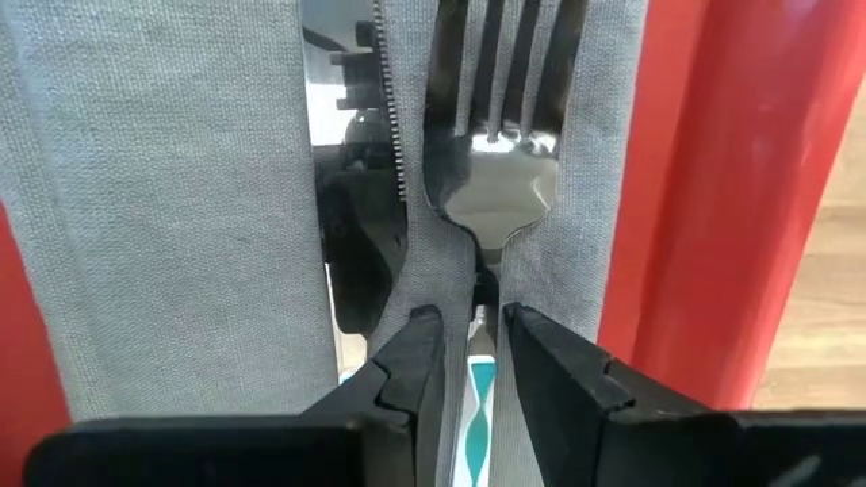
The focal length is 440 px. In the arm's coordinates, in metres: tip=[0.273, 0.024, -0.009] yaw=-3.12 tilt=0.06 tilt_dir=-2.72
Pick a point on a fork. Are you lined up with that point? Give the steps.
Fork: pixel (490, 149)
Where the gripper would land: (483, 318)
Gap right in the image: about -0.001 m
Gap up in the image: about 0.042 m
Image right, in the arm's axes = (cos(yaw), sin(yaw)) = (cos(-3.12), sin(-3.12)) = (-1.000, -0.022)
Image up, in the arm's axes = (-sin(yaw), cos(yaw)) = (0.022, -1.000)
Move = gap right * image right + gap up * image up = -0.001 * (-1.000, -0.022) + 0.042 * (0.022, -1.000) = (0.002, -0.042) m
Goal = tip + move = (0.273, 0.024) + (0.002, -0.042) = (0.275, -0.018) m
Length of the move = sqrt(0.002^2 + (-0.042)^2) = 0.042 m
Lined up (within 0.02 m)? 0.042 >= 0.02, so no
